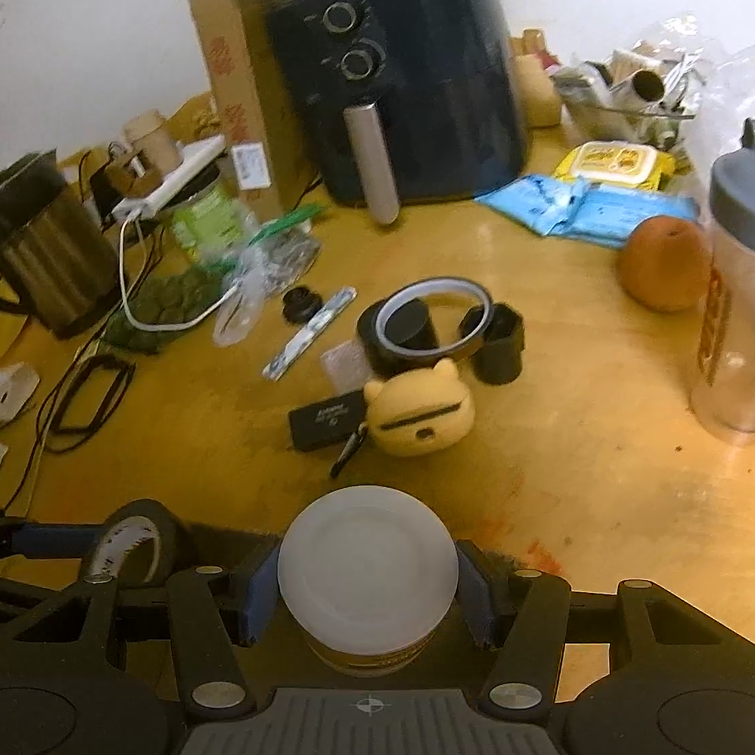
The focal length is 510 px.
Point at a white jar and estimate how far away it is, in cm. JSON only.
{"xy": [369, 558], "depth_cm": 12.7}
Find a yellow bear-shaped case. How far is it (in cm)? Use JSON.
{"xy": [419, 410], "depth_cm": 31.7}
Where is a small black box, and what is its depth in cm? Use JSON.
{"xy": [325, 423], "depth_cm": 36.8}
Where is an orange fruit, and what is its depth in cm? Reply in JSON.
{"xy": [662, 271], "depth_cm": 32.6}
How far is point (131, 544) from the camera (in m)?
0.242
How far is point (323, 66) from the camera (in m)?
0.428
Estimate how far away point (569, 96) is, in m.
0.449
